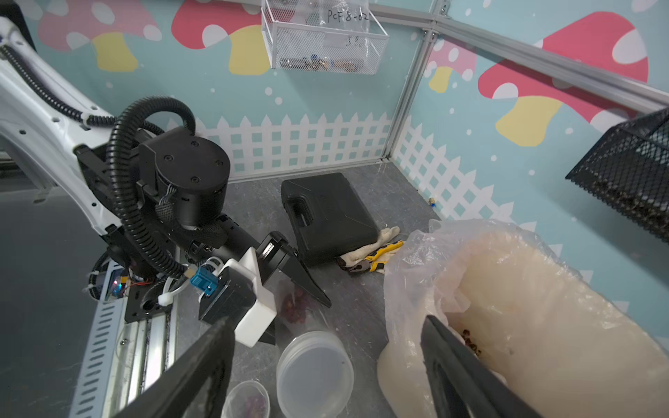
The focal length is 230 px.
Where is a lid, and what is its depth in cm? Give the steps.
Location: (314, 369)
Edge pixels: (277, 374), (353, 374)
Size in pixels = 353 − 277 = 76 px
Actual size ≈ 5.5 cm
Distance = focal length × actual size / size in pixels = 230 × 5.5 / 76 = 16.6 cm
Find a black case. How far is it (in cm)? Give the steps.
Location: (331, 219)
Edge pixels: (292, 225), (362, 203)
Size in pixels = √((362 − 292)² + (225 − 203)²) = 73 px
Actual size ≈ 19.2 cm
Distance = focal length × actual size / size in pixels = 230 × 19.2 / 73 = 60.5 cm
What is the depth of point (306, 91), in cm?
68.6
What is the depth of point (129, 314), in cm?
41.8
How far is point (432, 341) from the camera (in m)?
0.09
